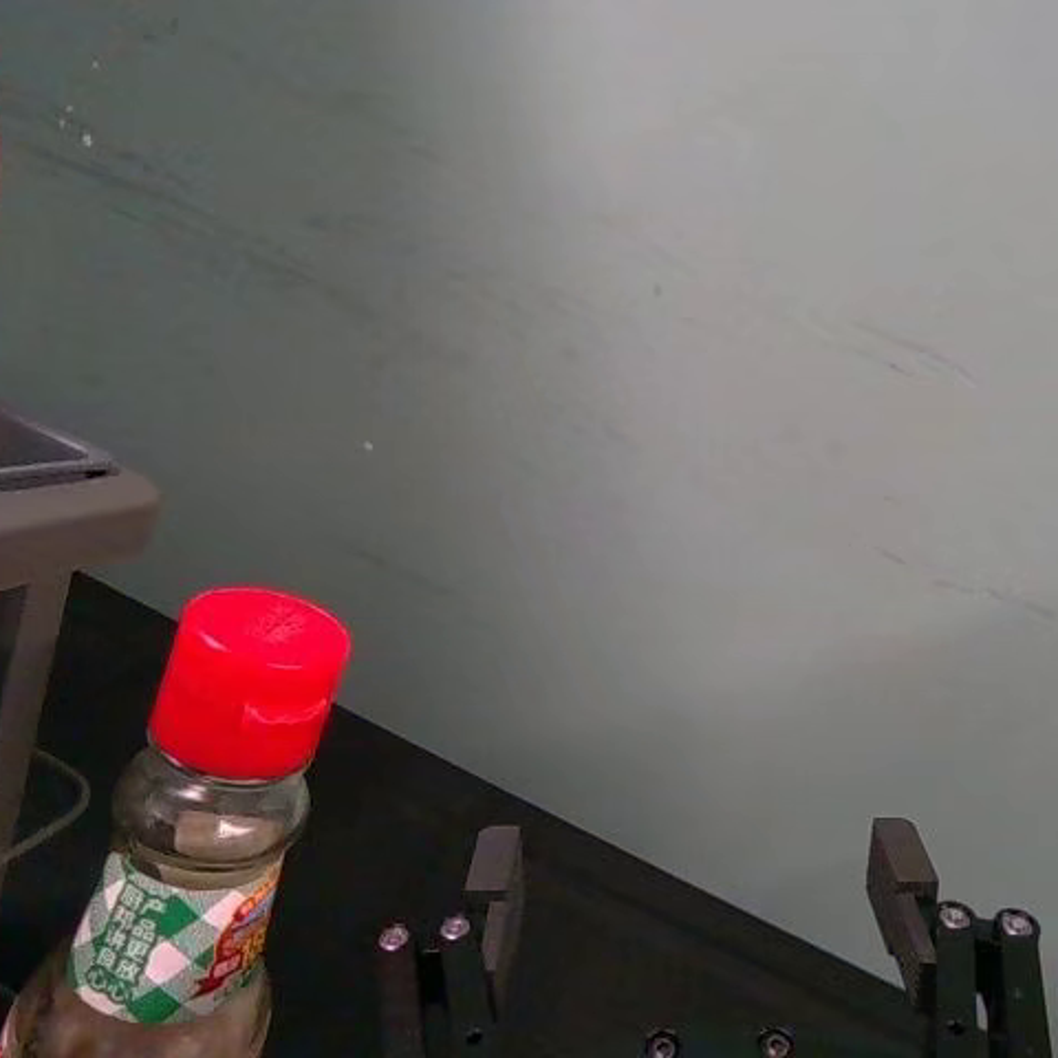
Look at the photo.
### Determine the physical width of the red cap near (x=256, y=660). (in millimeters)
28 mm.

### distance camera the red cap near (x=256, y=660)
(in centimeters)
15 cm.

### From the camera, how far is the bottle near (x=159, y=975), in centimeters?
16 cm.

